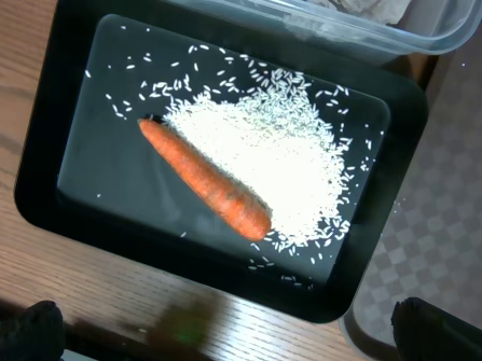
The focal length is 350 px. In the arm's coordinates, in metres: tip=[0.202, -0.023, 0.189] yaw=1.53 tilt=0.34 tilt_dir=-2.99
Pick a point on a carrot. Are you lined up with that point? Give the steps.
Carrot: pixel (229, 199)
Where the gripper would land: (240, 212)
Offset right in the image ≈ -0.008 m
Offset up in the image ≈ 0.010 m
Image right, in the arm's axes = (cos(yaw), sin(yaw)) = (cos(1.53), sin(1.53)) = (0.041, 0.999)
Image up, in the arm's axes = (-sin(yaw), cos(yaw)) = (-0.999, 0.041)
Move = offset right × image right + offset up × image up = -0.008 × (0.041, 0.999) + 0.010 × (-0.999, 0.041) = (-0.010, -0.008) m
New position = tip + move = (0.202, -0.023) + (-0.010, -0.008) = (0.192, -0.031) m
Distance to move = √((-0.010)² + (-0.008)²) = 0.013 m
Lined up (within 0.02 m)? 0.013 < 0.02, so yes
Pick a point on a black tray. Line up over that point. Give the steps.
Black tray: pixel (119, 221)
Where the gripper would land: (240, 212)
Offset right in the image ≈ -0.105 m
Offset up in the image ≈ -0.015 m
Image right, in the arm's axes = (cos(yaw), sin(yaw)) = (cos(1.53), sin(1.53)) = (0.041, 0.999)
Image up, in the arm's axes = (-sin(yaw), cos(yaw)) = (-0.999, 0.041)
Move = offset right × image right + offset up × image up = -0.105 × (0.041, 0.999) + (-0.015) × (-0.999, 0.041) = (0.011, -0.106) m
New position = tip + move = (0.202, -0.023) + (0.011, -0.106) = (0.213, -0.129) m
Distance to move = √(0.011² + (-0.106)²) = 0.107 m
Lined up to begin with (within 0.02 m)? 0.107 ≥ 0.02, so no
